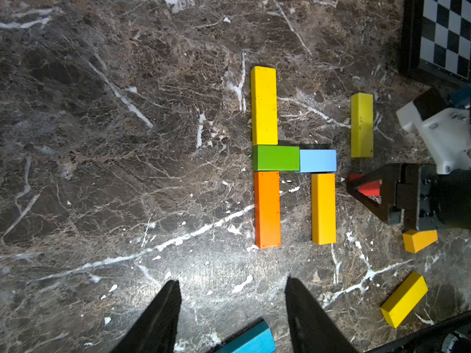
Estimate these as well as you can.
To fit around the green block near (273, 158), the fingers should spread 3.0cm.
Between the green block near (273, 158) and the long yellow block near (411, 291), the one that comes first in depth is the green block.
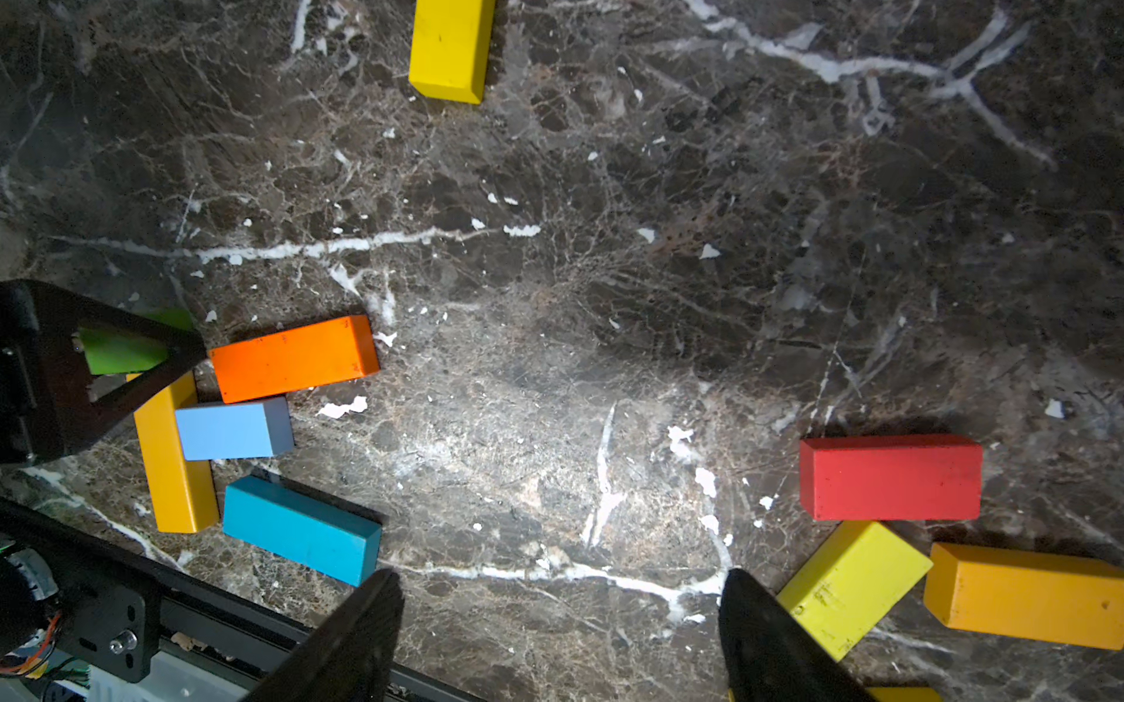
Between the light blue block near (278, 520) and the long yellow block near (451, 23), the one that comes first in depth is the long yellow block.
